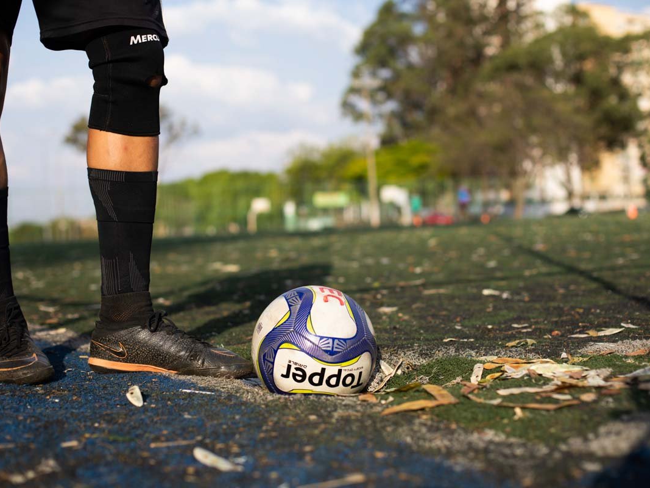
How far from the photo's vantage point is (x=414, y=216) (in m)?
39.1

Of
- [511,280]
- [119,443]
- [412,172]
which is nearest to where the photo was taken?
[119,443]

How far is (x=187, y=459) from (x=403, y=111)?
55.2 m

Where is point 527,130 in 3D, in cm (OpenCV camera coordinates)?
(1094, -613, 3747)

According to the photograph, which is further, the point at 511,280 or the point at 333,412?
the point at 511,280

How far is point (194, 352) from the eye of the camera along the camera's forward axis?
8.66ft

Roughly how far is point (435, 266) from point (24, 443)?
228 inches

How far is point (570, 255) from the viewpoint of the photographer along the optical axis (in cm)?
759

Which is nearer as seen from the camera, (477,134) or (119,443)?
(119,443)

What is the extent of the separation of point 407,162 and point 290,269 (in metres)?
48.1

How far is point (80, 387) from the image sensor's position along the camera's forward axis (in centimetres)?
242

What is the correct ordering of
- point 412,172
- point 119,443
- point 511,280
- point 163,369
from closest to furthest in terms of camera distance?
point 119,443, point 163,369, point 511,280, point 412,172

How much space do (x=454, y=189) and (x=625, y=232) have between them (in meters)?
34.7

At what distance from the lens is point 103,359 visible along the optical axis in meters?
2.66

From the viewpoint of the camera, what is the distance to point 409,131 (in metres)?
56.4

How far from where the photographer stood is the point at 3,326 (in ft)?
8.43

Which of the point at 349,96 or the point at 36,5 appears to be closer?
the point at 36,5

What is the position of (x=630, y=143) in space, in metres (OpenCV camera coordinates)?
(21.54, -7.11, 49.04)

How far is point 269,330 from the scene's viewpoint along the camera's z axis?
2624 mm

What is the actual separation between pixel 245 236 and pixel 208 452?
63.5ft

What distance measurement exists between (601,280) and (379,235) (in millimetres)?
12270

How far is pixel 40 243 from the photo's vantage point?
83.8 ft

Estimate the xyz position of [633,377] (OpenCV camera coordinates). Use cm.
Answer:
(92, 40, 207)
